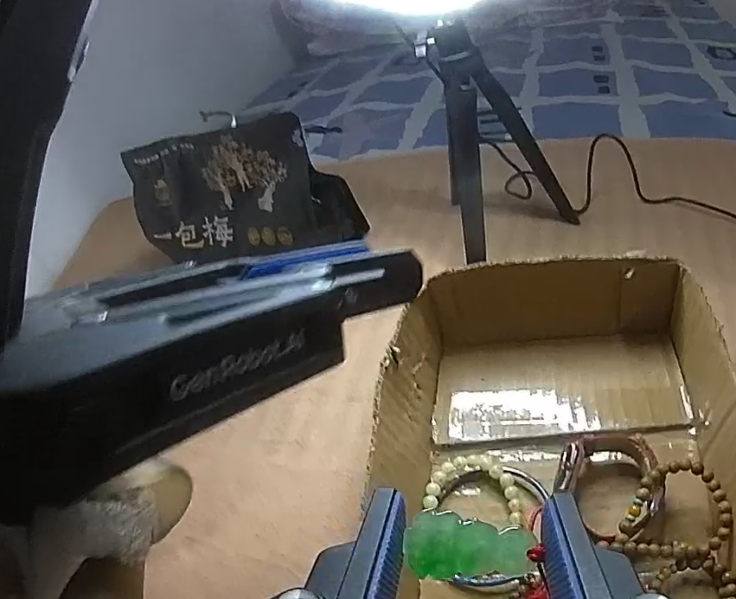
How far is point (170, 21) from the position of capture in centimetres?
84.9

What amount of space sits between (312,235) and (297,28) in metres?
0.93

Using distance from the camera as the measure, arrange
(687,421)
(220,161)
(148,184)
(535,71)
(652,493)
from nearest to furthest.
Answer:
(652,493)
(687,421)
(220,161)
(148,184)
(535,71)

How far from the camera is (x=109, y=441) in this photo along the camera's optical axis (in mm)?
79

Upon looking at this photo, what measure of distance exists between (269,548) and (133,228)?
54.7 centimetres

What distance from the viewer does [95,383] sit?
0.08m

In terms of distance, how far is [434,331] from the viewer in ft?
1.11

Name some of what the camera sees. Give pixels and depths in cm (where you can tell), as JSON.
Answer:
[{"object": "black tripod", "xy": [470, 144], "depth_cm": 37.2}, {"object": "brown bangle", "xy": [613, 460]}, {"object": "green jade pendant", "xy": [466, 544], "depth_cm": 10.8}, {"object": "cardboard box", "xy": [704, 320], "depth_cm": 24.5}, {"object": "black snack bag", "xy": [227, 195], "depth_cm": 47.4}, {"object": "cream bead bracelet", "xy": [462, 472]}]

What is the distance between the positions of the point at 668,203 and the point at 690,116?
9.37 inches

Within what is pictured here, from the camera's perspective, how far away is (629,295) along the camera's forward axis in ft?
0.98

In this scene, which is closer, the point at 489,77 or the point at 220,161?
the point at 489,77

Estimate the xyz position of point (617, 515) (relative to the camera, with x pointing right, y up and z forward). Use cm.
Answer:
(12.6, -11.0, 23.4)

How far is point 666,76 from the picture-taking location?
669mm

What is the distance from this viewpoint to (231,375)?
3.70 inches

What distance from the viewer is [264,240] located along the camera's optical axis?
470 mm

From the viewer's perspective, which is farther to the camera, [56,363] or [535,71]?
[535,71]

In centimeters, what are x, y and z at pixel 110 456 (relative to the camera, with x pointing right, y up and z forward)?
(-4.5, -2.5, 8.0)

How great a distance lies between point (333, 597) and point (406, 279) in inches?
4.39
